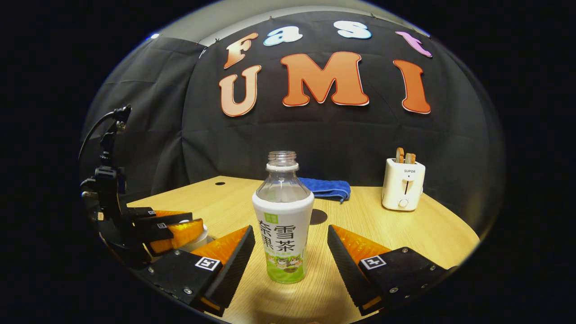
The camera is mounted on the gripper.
Question: How far would I have to move to get from point [377, 256] to point [244, 175] in a straight line in centimetres? No need to be exact.
Answer: about 73 cm

Question: Please tell me the depth of point [370, 222] as seen from the camera. [centimetres] No need to be exact.
Answer: about 31 cm

Question: Please compute the straight-line distance between point [370, 222] and point [255, 139]. [centimetres] No need to be exact.
Answer: about 59 cm

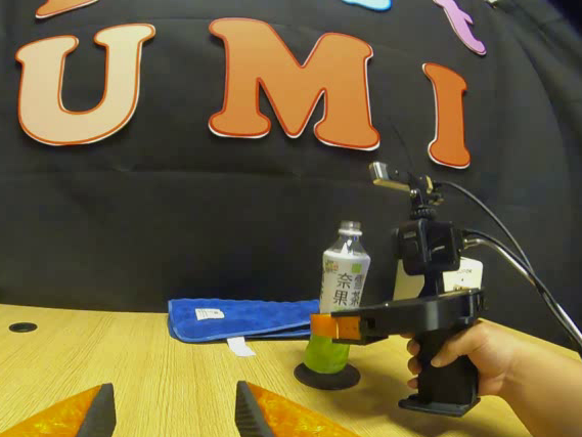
Question: How far would I have to move to get from point [347, 218] to point [175, 85] in a straight line in centimetres? No need to be exact.
Answer: about 47 cm

Question: Please tell me the depth of point [347, 218] as seen from the camera. [centimetres] No need to be exact.
Answer: about 71 cm

Question: Please compute the straight-line distance between point [269, 156] and point [47, 237]. [centimetres] No need to be exact.
Answer: about 49 cm

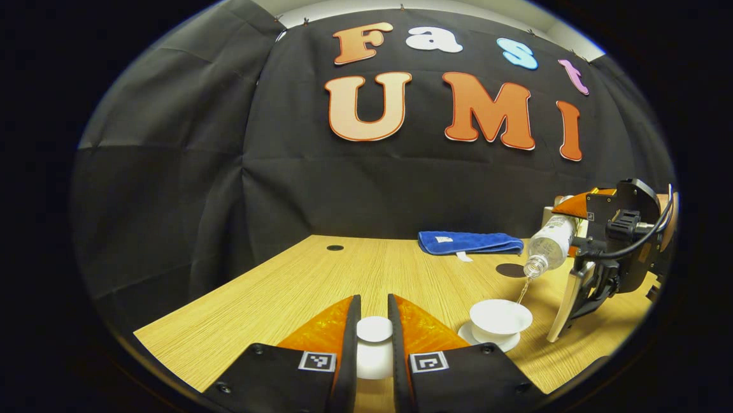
Question: How far would I have to move to get from point [206, 226] to point [354, 77] in a straight line in centimetres? No need to be exact.
Answer: about 78 cm

Question: Please tell me the depth of point [414, 213] as seen from the camera. [centimetres] No need to be exact.
Answer: about 70 cm

Question: Please compute the straight-line distance between point [213, 302] and point [414, 213]. [centimetres] No need to be exact.
Answer: about 66 cm

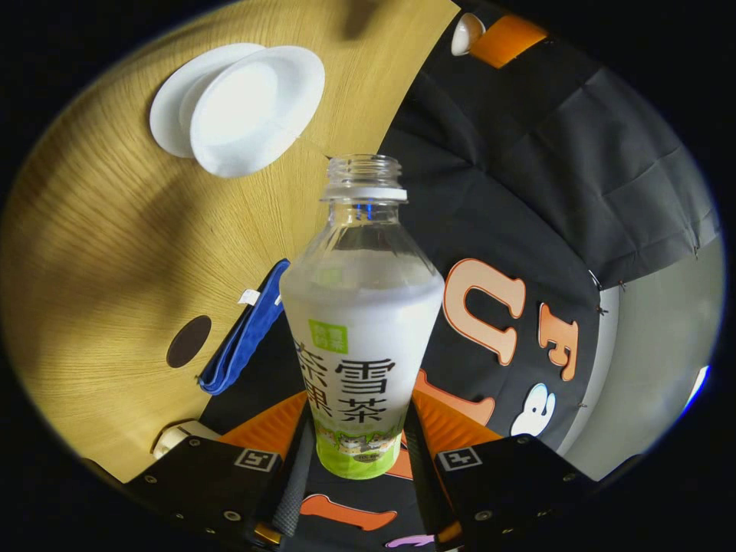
Question: How far would I have to move to get from point [254, 388] to point [211, 425] in a straight line in centimetres? No need to be exact.
Answer: about 19 cm

Question: Please tell me the depth of point [510, 238] as seen from the camera. [centimetres] No need to be exact.
Answer: about 71 cm

Question: Please compute the straight-line distance between point [510, 238] and point [298, 314]. [centimetres] No need to be exact.
Answer: about 82 cm

